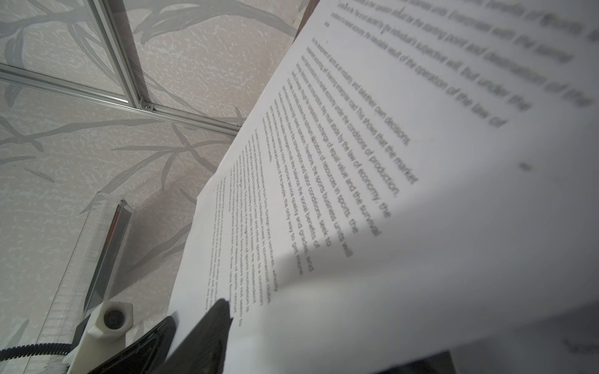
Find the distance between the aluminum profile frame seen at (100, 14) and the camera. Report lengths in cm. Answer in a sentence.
The depth of the aluminum profile frame seen at (100, 14) is 42.5 cm.
